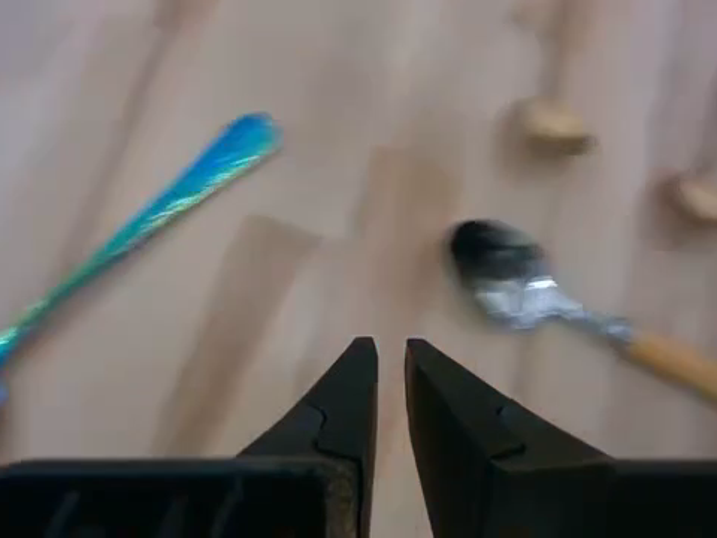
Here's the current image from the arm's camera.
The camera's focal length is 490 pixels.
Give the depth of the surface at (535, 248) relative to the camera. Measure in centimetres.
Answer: Roughly 22.6 centimetres from the viewpoint.
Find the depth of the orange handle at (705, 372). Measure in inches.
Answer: Roughly 9.1 inches.
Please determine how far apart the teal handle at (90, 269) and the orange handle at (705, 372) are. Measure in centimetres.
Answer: That's roughly 27.6 centimetres.
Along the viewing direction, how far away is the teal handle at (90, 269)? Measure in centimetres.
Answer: It's about 18.4 centimetres away.
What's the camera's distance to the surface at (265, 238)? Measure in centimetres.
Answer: About 20.3 centimetres from the camera.
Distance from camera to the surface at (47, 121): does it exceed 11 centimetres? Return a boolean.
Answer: True
